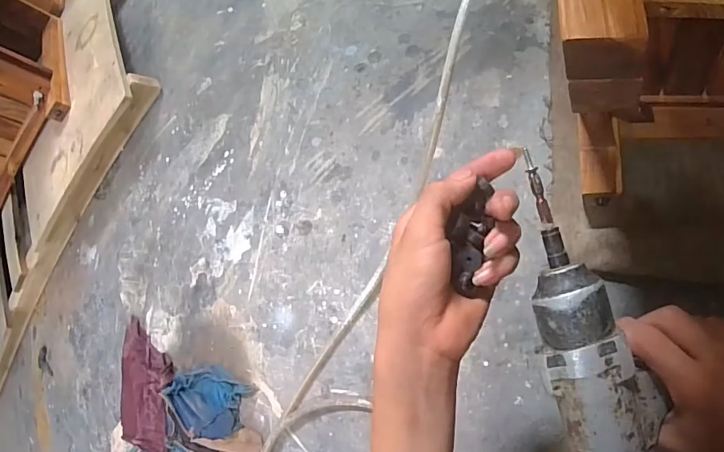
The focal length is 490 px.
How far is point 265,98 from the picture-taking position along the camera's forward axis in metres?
0.773

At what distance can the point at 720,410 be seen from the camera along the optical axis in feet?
0.669

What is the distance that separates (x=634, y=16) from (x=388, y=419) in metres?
0.269

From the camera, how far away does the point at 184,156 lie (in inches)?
33.02

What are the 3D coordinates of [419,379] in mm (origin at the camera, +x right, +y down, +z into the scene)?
(32, 91, 280)

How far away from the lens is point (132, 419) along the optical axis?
2.606 ft

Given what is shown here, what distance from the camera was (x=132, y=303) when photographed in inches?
33.30

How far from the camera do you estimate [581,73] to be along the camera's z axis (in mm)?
244

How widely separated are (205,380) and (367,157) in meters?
0.422

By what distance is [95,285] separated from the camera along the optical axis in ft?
3.022

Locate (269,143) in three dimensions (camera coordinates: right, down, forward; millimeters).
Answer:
(-147, -128, 748)

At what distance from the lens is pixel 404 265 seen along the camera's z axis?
283 mm

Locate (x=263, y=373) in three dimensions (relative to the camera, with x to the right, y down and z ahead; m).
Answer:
(-0.148, 0.203, 0.674)

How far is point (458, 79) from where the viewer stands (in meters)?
0.626

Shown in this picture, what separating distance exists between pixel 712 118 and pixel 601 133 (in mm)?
139

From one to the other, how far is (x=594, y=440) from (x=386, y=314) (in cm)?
14.1
